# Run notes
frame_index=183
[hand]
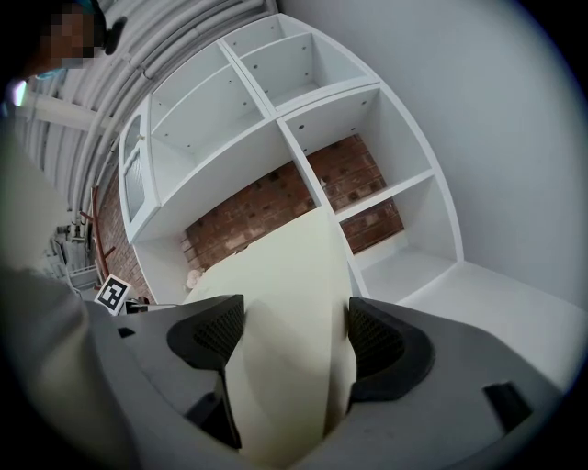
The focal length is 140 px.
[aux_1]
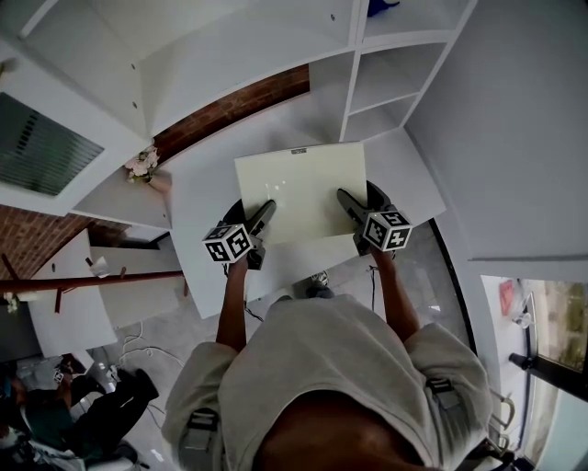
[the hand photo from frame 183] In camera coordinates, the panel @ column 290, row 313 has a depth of 7.9 cm.
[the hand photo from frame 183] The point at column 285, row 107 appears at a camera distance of 25.1 cm.
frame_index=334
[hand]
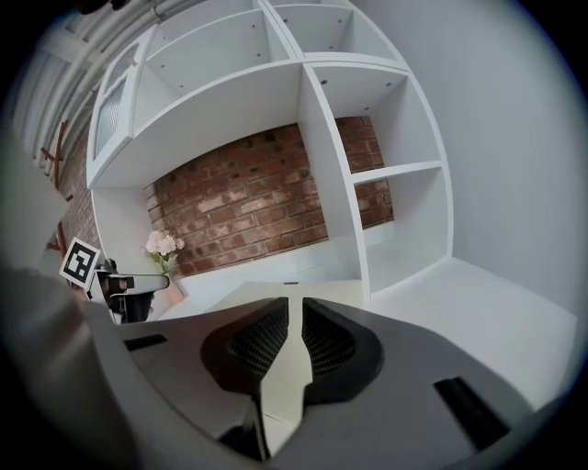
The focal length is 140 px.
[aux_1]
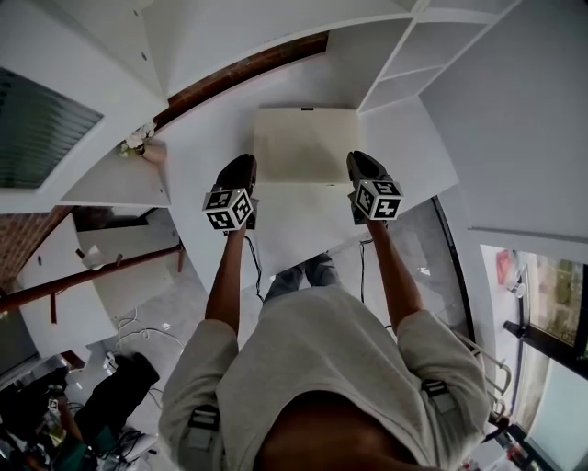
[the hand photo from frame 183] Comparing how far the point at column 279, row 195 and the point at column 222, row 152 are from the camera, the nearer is the point at column 222, row 152.
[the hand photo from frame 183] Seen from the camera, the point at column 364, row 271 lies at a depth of 46.8 cm.
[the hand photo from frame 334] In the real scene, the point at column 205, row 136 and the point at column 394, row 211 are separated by 68.5 cm, point to point.
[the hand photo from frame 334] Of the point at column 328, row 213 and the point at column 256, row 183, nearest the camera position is the point at column 328, row 213.
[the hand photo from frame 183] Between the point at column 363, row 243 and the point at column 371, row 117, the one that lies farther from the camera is the point at column 363, row 243.
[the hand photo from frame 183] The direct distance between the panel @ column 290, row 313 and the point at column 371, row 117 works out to 51.6 cm.
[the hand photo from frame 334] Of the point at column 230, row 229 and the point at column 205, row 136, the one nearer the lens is the point at column 205, row 136.
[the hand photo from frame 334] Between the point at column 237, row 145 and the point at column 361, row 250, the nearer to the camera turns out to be the point at column 361, row 250.
